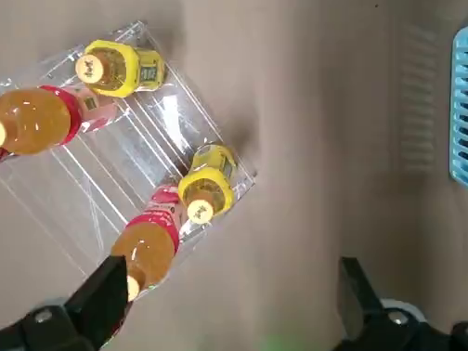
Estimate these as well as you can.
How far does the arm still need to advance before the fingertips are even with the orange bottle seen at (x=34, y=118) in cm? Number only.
18.1

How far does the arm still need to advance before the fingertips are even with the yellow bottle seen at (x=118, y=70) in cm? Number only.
24.5

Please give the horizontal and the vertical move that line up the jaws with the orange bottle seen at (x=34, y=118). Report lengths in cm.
left: 19.9, up: 5.4

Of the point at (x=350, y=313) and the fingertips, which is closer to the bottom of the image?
the point at (x=350, y=313)

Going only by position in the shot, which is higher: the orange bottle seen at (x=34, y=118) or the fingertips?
the orange bottle seen at (x=34, y=118)

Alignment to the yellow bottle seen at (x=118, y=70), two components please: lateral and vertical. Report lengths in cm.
left: 14.3, up: 10.3

